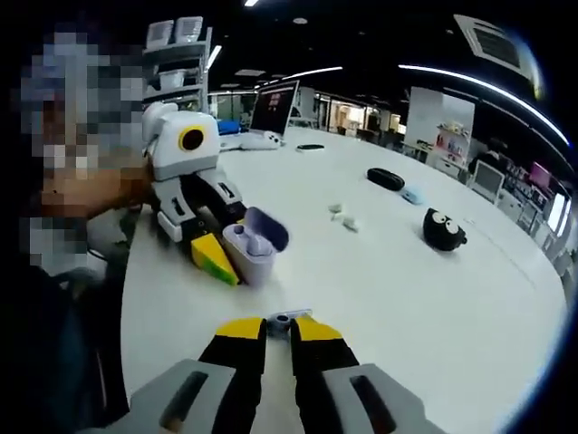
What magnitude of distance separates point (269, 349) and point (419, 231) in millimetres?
253

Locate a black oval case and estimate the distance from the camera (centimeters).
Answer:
(386,179), 36.8 centimeters

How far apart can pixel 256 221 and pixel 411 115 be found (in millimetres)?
5236

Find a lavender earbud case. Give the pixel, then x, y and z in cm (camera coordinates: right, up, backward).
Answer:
[254,245], at (-2.4, -2.0, -12.9)

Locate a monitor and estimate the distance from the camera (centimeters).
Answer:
(275, 108), 68.3 centimeters

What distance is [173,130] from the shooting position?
0.441 feet

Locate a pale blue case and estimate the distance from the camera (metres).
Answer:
(411, 193), 0.317 metres

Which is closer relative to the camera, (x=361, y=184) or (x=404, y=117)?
(x=361, y=184)

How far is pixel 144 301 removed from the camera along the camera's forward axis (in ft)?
0.380

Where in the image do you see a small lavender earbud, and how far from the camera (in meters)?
(289, 318), 0.112 meters

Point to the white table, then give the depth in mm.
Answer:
(389,297), 140 mm

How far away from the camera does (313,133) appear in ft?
3.803

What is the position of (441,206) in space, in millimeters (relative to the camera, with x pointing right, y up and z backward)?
(347, 31, -332)

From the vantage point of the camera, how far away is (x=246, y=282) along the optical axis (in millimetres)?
145

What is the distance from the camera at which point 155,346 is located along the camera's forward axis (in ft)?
0.282

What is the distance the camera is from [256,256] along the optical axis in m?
0.129

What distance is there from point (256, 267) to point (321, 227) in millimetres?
115

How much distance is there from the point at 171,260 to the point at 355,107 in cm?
640.5

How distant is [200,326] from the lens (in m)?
0.109

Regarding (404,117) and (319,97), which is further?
(319,97)

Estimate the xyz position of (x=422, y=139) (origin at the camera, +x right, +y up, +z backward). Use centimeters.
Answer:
(310.3, 183.2, -337.9)

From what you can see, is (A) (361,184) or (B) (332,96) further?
(B) (332,96)

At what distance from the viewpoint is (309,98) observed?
5310 mm
